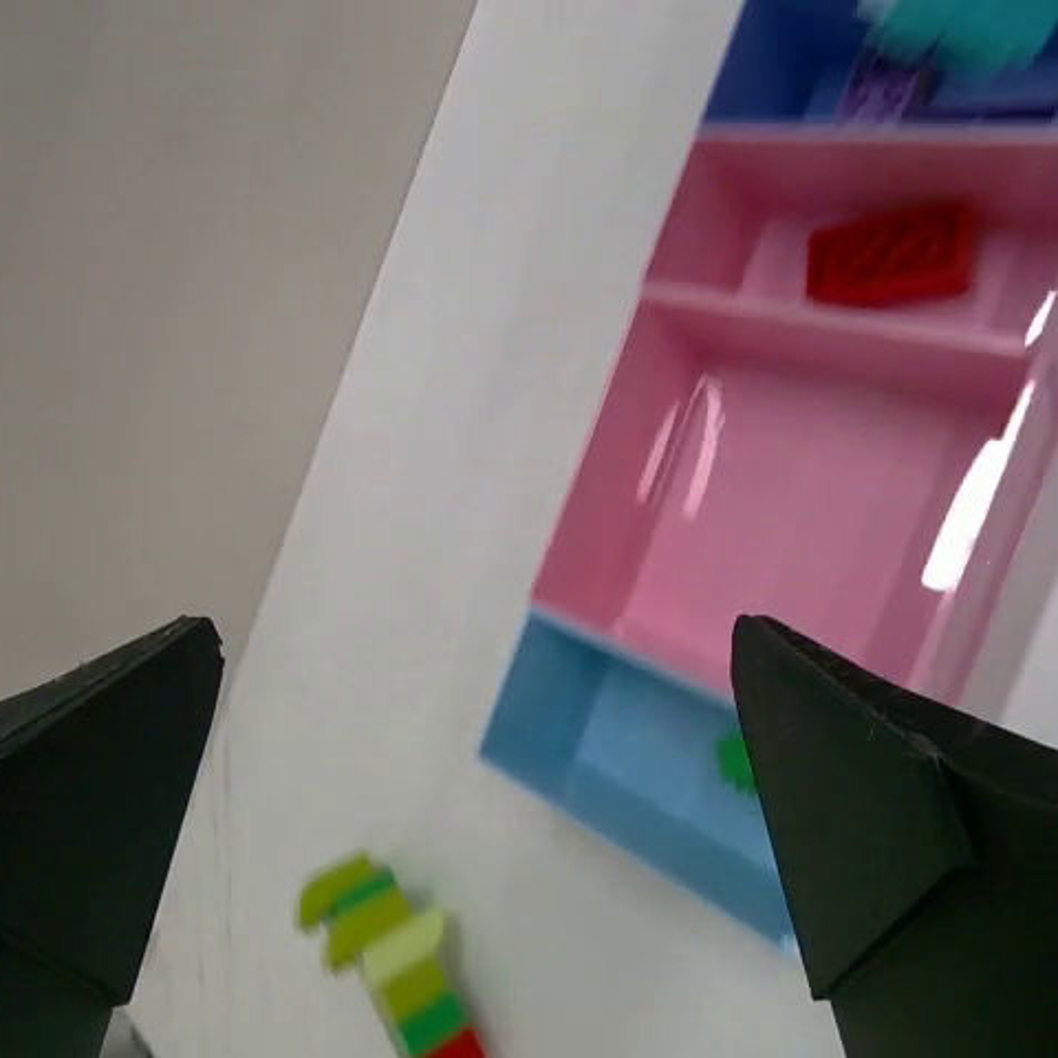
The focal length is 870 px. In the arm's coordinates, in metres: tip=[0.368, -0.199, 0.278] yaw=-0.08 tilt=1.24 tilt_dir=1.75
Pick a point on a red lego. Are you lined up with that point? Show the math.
Red lego: pixel (884, 258)
Going straight down, the gripper lands at: (884, 712)
Gap right in the image ~ 0.029 m
Gap up in the image ~ 0.188 m
Image right, in the arm's axes = (cos(yaw), sin(yaw)) = (cos(-0.08), sin(-0.08)) = (0.997, -0.080)
Image up, in the arm's axes = (-sin(yaw), cos(yaw)) = (0.080, 0.997)
Move = gap right * image right + gap up * image up = 0.029 * (0.997, -0.080) + 0.188 * (0.080, 0.997) = (0.044, 0.185) m
Target = tip + move = (0.368, -0.199) + (0.044, 0.185) = (0.412, -0.014) m
Length of the move = sqrt(0.044**2 + 0.185**2) = 0.190 m
Lined up (within 0.02 m)? 0.190 >= 0.02, so no
